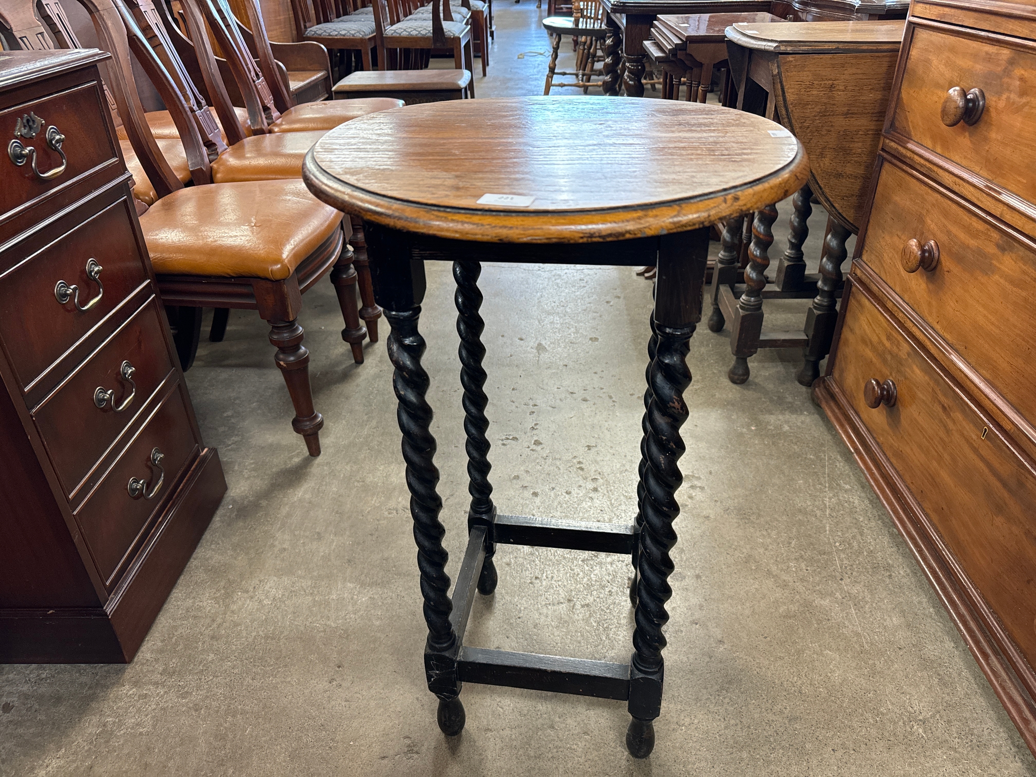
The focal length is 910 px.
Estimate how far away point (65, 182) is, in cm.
131.5
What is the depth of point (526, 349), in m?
2.370
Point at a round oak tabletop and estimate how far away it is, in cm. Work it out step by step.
Position in the image: (555, 167)
Edge pixels: (303, 171), (808, 167)
Size in pixels = sqrt((808 - 303)^2 + (171 - 167)^2) = 505 px
Physical size: about 57.2 cm
Distance from the camera = focal length * physical size / size in pixels = 910 * 57.2 / 505 = 103.1 cm
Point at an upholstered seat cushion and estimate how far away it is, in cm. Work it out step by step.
Position in the image: (237, 230)
Edge pixels: (144, 236), (341, 220)
Size in pixels = sqrt((341 - 144)^2 + (236 - 220)^2) = 198 px
Physical size: about 38.1 cm
Distance from the camera = focal length * physical size / size in pixels = 910 * 38.1 / 198 = 175.1 cm
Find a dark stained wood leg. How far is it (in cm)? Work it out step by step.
Position in the image: (663, 473)
Edge pixels: (638, 754), (684, 236)
Size in pixels = sqrt((684 - 638)^2 + (754 - 236)^2) = 520 px
Physical size: about 63.9 cm
Distance from the camera = focal length * physical size / size in pixels = 910 * 63.9 / 520 = 111.8 cm
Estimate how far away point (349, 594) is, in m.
1.575
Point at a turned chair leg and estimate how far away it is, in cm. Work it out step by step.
Position in the image: (296, 379)
Edge pixels: (282, 321), (316, 455)
Size in pixels = sqrt((316 - 282)^2 + (455 - 321)^2) = 138 px
Physical size: about 27.5 cm
Distance from the camera = focal length * physical size / size in pixels = 910 * 27.5 / 138 = 181.3 cm
